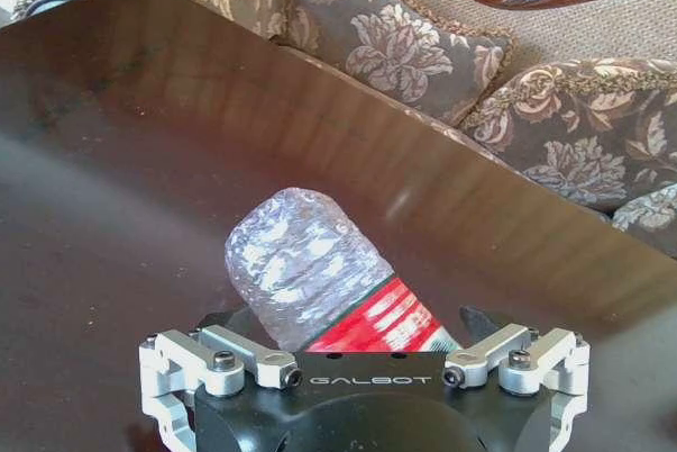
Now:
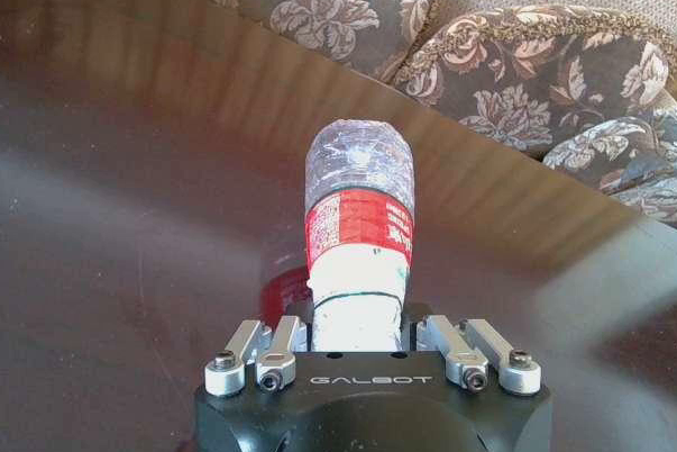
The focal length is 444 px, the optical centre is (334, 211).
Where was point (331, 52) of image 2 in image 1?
[403, 95]
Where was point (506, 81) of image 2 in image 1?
[580, 133]
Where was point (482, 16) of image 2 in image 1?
[557, 67]
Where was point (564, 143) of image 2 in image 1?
[639, 199]
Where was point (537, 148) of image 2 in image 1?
[608, 202]
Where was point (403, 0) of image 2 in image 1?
[478, 48]
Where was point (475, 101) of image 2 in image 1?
[545, 151]
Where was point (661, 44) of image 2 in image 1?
out of view
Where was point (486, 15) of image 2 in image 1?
[562, 66]
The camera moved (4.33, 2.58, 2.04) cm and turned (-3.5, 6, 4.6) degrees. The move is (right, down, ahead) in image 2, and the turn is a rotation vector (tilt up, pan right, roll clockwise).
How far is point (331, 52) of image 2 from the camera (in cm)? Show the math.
Same point in image 1: (403, 95)
Lens distortion: small
With the camera's turn undone = (403, 95) rotated by (3.5, -6, -4.6) degrees = (346, 63)
Disparity in x = 346 - 331 = 15 px
Pixels from centre = 346 - 334 = 12 px
Depth = (focal length * move right - pixels from centre * move ahead) / disparity = (444 * 4.33 - 12 * 2.04) / 15 = (1922.52 - 24.48) / 15 = 1898.04 / 15 = 126.5 cm
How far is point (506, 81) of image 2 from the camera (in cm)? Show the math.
Same point in image 1: (580, 133)
Lens distortion: small
With the camera's turn undone = (580, 133) rotated by (3.5, -6, -4.6) degrees = (518, 92)
Disparity in x = 518 - 506 = 12 px
Pixels from centre = 518 - 334 = 184 px
Depth = (focal length * move right - pixels from centre * move ahead) / disparity = (444 * 4.33 - 184 * 2.04) / 12 = (1922.52 - 375.36) / 12 = 1547.16 / 12 = 128.9 cm
